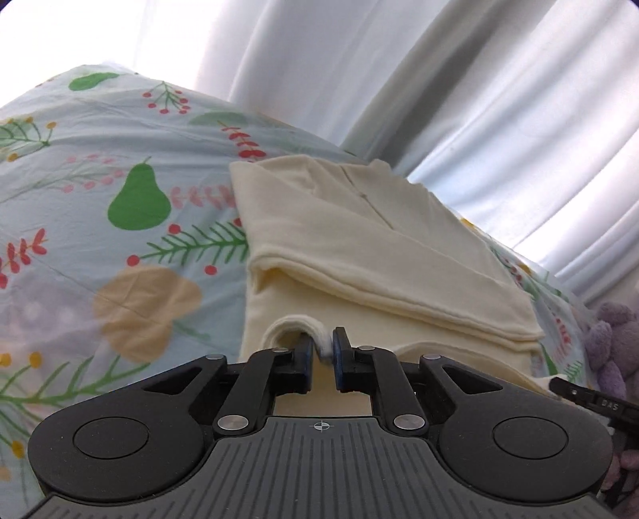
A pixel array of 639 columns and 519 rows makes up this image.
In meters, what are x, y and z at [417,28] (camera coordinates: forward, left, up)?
(0.287, -0.127, 0.311)

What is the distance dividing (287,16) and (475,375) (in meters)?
0.424

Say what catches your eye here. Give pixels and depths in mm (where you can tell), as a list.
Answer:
- purple plush toy (612, 339)
- patterned bedsheet (120, 238): 194 mm
- cream garment (360, 238): 294 mm

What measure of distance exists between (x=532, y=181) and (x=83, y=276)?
0.676 m

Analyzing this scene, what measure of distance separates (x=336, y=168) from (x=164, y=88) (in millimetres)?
273

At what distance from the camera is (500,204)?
521 mm

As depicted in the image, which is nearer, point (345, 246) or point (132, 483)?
point (132, 483)

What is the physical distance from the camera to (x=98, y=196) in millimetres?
203

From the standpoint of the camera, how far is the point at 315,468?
0.047m

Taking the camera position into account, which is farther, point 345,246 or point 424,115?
point 424,115

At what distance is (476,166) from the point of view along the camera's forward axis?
46.1 cm

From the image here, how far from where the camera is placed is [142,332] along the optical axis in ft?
0.540

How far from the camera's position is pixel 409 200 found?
0.408 metres

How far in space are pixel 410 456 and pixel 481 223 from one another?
2.047 feet

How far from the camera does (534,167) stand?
1.425 feet

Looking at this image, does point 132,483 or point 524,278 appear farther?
point 524,278

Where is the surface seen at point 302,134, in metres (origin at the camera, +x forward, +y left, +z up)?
(0.394, 0.026, 0.183)

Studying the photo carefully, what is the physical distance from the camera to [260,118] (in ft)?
1.228
